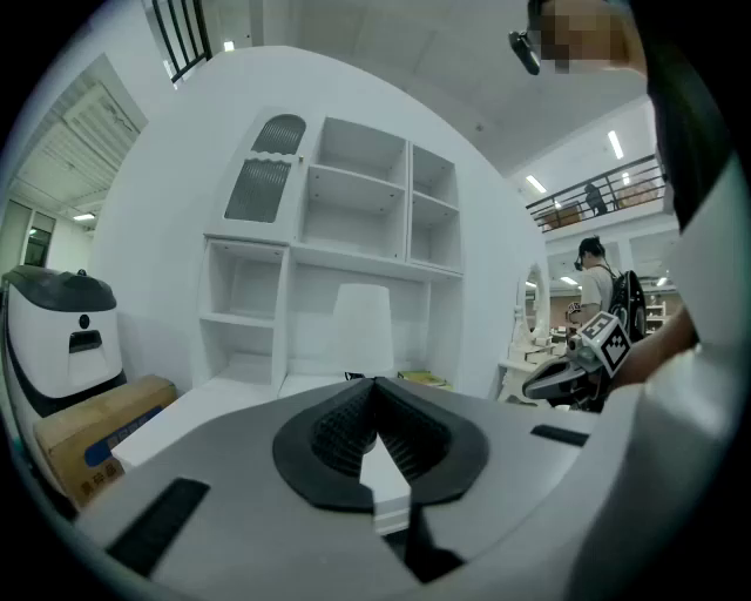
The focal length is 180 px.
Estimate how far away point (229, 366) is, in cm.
59.3
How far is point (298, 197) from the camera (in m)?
0.513
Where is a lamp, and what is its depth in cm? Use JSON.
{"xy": [364, 345], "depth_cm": 33.8}
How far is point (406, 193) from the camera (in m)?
0.648
